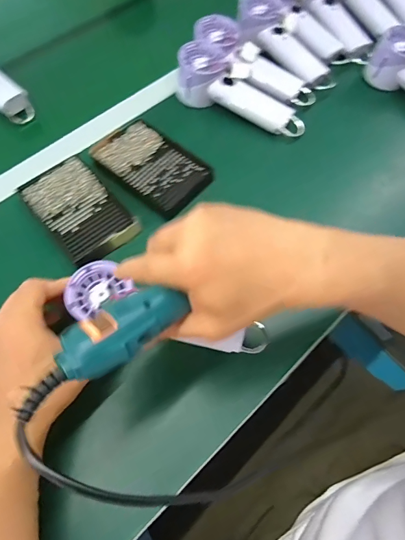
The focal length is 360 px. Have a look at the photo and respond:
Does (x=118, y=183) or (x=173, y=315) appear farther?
(x=118, y=183)

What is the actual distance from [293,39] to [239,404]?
537 millimetres

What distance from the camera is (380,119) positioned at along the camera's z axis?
0.558m

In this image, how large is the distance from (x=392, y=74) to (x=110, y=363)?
575 mm

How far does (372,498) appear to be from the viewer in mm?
373

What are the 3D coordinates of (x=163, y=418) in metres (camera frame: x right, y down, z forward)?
(-0.045, 0.171, 0.420)

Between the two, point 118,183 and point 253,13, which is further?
point 253,13

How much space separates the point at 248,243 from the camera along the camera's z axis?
0.241 metres

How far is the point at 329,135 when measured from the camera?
1.988 ft

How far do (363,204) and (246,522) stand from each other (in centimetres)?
51.7

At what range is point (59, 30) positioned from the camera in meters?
1.191

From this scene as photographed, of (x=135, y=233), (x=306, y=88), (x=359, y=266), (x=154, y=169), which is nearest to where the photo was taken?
(x=359, y=266)

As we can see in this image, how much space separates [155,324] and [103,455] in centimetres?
21.6

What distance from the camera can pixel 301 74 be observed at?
1.851ft

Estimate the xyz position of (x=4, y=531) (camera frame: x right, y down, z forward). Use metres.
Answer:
(-0.145, 0.191, 0.267)

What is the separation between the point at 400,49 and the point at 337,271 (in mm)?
466

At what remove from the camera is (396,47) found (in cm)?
53.1

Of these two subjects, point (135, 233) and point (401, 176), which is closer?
point (135, 233)

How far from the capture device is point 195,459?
0.424 m

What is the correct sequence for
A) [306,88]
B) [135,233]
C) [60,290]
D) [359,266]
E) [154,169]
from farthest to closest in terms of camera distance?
[306,88] > [154,169] > [135,233] > [60,290] > [359,266]

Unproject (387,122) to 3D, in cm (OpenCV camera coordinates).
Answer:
(28.1, -22.4, 55.4)

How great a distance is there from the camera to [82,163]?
1.537 feet

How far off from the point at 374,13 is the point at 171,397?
68.2 centimetres
